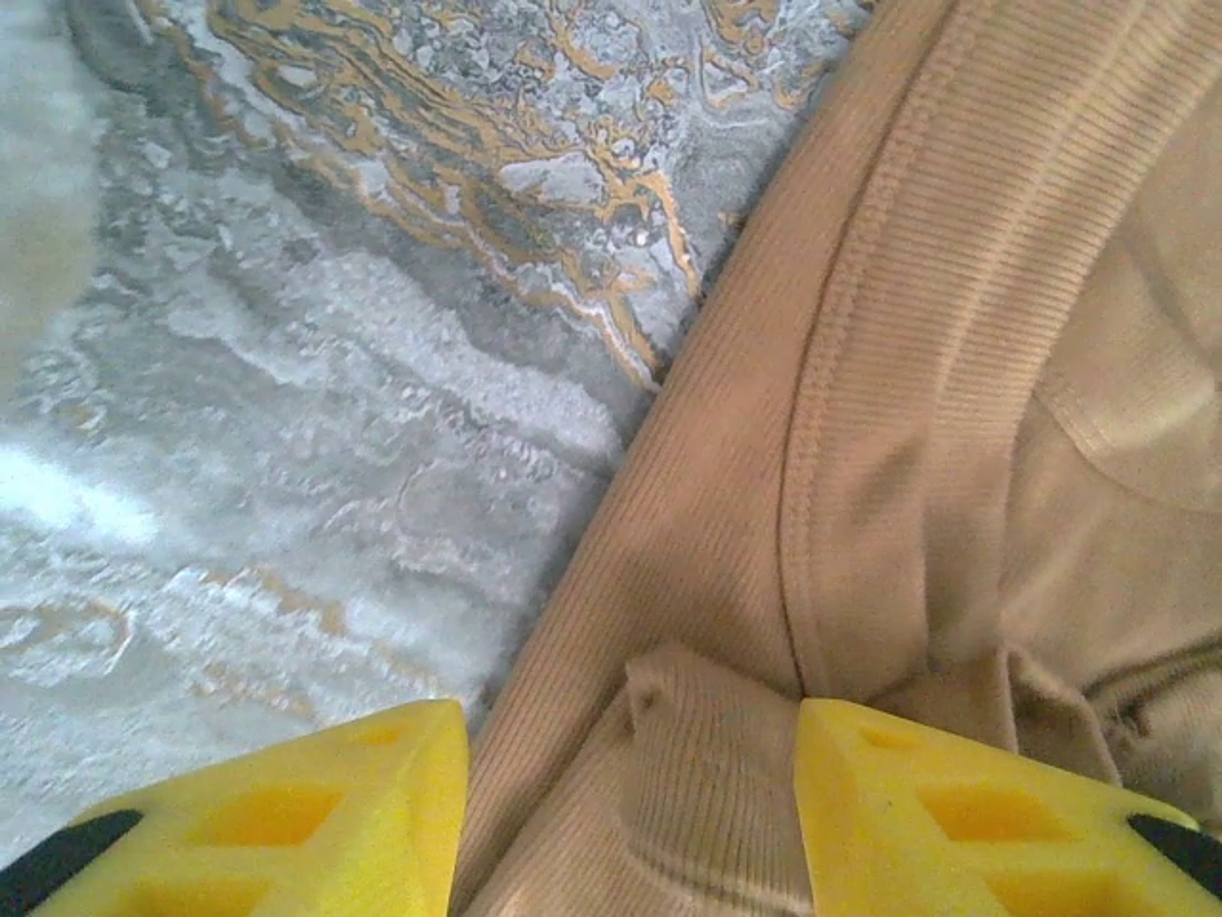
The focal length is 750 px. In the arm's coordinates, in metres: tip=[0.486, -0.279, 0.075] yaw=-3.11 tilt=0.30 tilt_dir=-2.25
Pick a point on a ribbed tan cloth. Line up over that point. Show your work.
Ribbed tan cloth: at (919, 486)
Going straight down, the gripper lands at: (580, 595)
Gap right in the image ≈ 0.066 m
Gap up in the image ≈ 0.017 m
Image right, in the arm's axes = (cos(yaw), sin(yaw)) = (cos(-3.11), sin(-3.11)) = (-1.000, -0.032)
Image up, in the arm's axes = (-sin(yaw), cos(yaw)) = (0.032, -1.000)
Move = gap right × image right + gap up × image up = 0.066 × (-1.000, -0.032) + 0.017 × (0.032, -1.000) = (-0.065, -0.019) m
Goal = tip + move = (0.486, -0.279) + (-0.065, -0.019) = (0.421, -0.298) m
Distance to move = √((-0.065)² + (-0.019)²) = 0.068 m
Lined up before moving (within 0.02 m)? 0.068 ≥ 0.02, so no
